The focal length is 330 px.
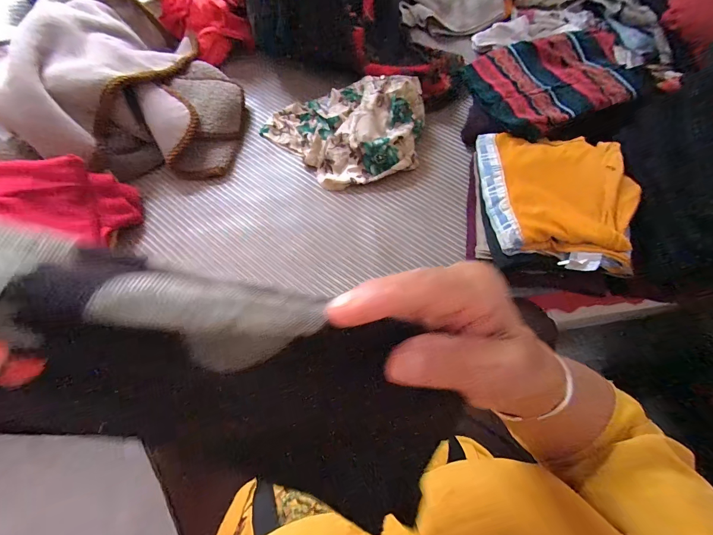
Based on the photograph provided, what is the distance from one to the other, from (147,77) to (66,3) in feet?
0.669

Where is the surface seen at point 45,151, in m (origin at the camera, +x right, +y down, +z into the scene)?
(-0.492, -0.184, 0.524)

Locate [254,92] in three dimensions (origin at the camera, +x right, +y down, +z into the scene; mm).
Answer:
(-217, -372, 705)

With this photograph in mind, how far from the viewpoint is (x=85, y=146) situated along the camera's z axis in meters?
0.549

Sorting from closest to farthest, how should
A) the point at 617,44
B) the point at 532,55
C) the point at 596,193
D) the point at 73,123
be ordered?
the point at 596,193 < the point at 73,123 < the point at 532,55 < the point at 617,44

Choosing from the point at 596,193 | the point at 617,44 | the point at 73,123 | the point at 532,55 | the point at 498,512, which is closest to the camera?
the point at 498,512

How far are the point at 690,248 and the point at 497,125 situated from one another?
35.9 centimetres

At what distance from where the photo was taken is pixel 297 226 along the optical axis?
0.580 metres

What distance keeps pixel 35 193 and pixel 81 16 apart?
0.359 m

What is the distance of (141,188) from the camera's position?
604 mm

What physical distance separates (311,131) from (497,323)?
56.0 centimetres

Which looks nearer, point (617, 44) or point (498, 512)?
point (498, 512)

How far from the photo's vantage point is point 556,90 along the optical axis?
0.579 m

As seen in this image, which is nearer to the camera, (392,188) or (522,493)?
(522,493)

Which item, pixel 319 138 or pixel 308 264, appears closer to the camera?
pixel 308 264

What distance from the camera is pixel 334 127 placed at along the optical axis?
0.634m

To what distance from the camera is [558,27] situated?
70.9 cm

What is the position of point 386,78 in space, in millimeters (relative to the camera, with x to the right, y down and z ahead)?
(54, -342, 601)

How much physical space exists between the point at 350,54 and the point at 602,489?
761 mm

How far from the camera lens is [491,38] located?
70.6 cm

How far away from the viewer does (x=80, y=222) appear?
1.593 feet

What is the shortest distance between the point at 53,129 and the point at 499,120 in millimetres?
737

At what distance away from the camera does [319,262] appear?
1.834ft
